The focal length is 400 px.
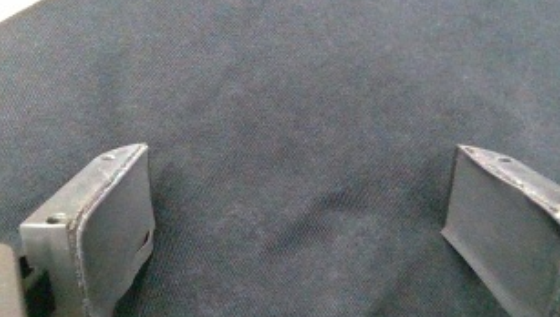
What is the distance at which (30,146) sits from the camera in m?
0.104

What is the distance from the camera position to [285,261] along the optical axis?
9.7 centimetres

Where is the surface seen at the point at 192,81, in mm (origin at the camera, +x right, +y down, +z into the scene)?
(-27, -24, 119)

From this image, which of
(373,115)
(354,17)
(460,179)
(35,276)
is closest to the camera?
(35,276)

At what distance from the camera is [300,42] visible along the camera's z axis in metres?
0.135

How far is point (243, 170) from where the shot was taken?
4.14 inches

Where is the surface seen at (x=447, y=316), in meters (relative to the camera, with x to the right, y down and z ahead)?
(0.039, 0.037, 0.094)

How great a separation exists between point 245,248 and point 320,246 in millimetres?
19

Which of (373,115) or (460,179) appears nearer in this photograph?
(460,179)

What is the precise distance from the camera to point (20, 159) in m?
0.102

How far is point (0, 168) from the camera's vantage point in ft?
0.329

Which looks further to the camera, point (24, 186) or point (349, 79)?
point (349, 79)

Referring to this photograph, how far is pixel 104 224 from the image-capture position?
0.072m

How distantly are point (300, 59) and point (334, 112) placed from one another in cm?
2.4

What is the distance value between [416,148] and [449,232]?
2.5cm

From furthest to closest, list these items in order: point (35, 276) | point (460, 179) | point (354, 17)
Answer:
1. point (354, 17)
2. point (460, 179)
3. point (35, 276)

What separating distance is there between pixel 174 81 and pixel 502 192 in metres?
0.090

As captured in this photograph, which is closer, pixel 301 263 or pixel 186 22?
pixel 301 263

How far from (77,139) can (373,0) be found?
118 mm

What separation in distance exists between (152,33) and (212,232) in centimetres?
8.5

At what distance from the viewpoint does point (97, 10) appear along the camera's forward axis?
0.474ft

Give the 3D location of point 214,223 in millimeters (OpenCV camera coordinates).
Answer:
(-16, 16, 99)

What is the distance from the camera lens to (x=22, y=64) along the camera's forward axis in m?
0.129
